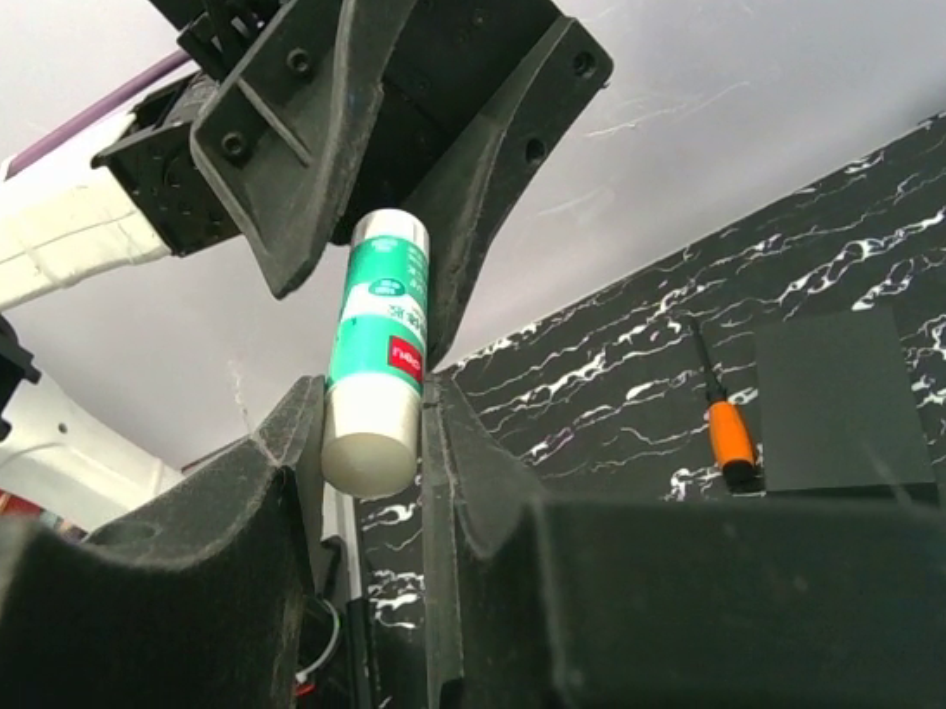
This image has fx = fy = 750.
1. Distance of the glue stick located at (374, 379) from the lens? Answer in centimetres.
13.6 cm
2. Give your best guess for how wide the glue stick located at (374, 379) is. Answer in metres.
0.017 m
